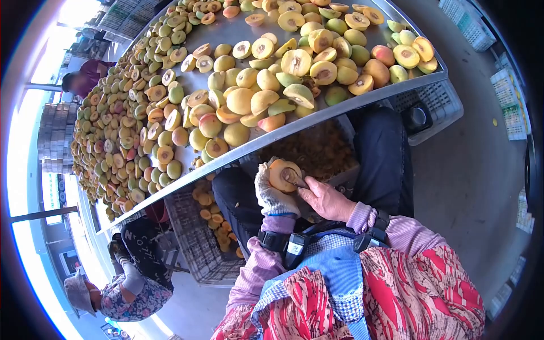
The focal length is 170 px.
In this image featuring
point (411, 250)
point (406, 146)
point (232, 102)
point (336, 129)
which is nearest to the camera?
point (411, 250)

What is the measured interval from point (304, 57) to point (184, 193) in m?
0.82

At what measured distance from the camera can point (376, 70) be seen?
273 millimetres

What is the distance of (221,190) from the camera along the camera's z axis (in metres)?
0.40

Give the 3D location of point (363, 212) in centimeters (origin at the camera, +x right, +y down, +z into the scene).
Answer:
(15.6, 6.7, 26.9)

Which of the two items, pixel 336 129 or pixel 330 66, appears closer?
pixel 330 66

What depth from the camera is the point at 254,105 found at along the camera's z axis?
327 mm

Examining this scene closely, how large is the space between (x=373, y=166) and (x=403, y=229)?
0.14 metres

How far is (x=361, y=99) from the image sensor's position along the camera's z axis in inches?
11.20

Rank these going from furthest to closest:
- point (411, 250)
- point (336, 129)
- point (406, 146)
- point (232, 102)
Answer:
point (336, 129)
point (232, 102)
point (406, 146)
point (411, 250)

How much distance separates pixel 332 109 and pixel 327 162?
0.28 meters

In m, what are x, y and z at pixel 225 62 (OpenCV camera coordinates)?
(-0.134, -0.307, 0.394)

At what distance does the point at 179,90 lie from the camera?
17.66 inches

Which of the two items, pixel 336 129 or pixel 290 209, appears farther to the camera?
pixel 336 129

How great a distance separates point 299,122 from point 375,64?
0.23 metres

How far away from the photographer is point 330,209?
0.30 metres

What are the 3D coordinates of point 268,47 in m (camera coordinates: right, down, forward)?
(-0.014, -0.299, 0.329)

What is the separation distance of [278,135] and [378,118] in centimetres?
21.2

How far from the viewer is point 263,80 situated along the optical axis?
32.5 centimetres

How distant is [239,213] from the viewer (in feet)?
1.25

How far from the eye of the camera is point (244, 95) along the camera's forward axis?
342 mm

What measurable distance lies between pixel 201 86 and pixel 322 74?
1.225ft

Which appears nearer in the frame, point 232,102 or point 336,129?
point 232,102
